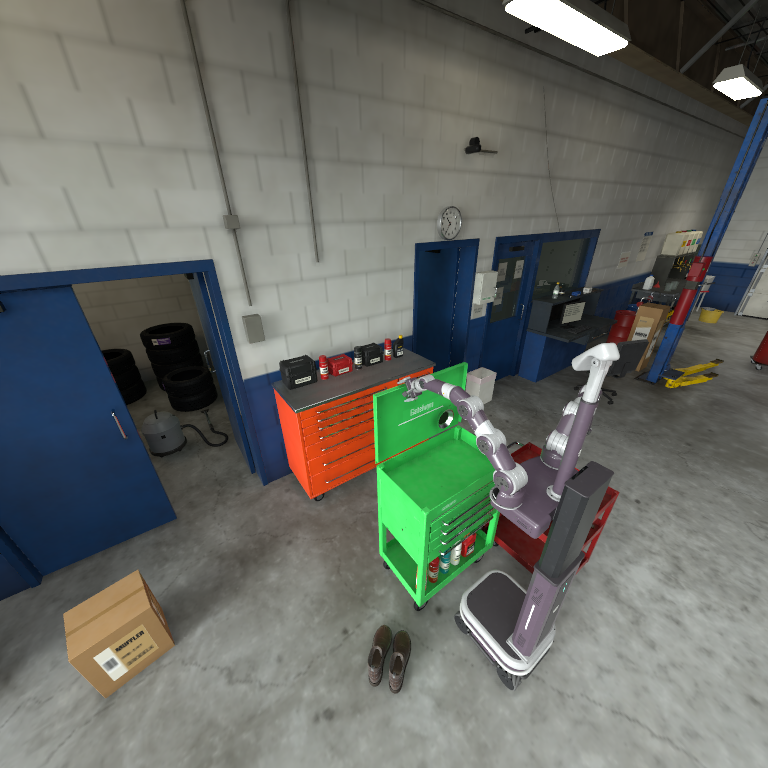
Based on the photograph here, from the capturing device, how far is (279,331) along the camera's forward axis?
102.72 inches

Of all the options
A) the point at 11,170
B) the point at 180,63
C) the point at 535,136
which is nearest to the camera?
the point at 11,170

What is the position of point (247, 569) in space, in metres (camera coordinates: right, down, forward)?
(-1.001, 1.361, 2.356)

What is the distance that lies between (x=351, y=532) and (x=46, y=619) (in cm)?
202.0

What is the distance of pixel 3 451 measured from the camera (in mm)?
1940

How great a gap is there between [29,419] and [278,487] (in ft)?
5.82

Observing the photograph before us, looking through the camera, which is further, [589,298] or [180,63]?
[589,298]

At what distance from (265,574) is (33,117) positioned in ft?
9.44

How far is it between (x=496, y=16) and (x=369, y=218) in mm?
1978

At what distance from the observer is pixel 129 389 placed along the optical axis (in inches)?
173.84

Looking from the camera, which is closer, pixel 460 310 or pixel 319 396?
pixel 319 396

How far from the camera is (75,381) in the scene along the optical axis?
2.01 metres

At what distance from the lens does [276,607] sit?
2.12 meters

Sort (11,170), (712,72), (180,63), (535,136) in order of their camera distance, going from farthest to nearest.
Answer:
1. (712,72)
2. (535,136)
3. (180,63)
4. (11,170)

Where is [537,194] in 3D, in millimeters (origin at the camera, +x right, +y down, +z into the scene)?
(1814, -2239, 3795)

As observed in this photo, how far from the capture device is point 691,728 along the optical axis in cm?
160.1

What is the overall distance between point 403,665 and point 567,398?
3.88 meters

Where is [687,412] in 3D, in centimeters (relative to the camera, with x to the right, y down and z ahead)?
(386.0, 36.3, 408.4)

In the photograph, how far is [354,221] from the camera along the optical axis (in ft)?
8.62

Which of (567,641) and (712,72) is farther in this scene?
(712,72)

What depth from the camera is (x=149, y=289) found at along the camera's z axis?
4.69 metres

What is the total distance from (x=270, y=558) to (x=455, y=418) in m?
1.74

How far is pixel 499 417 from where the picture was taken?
4048 millimetres
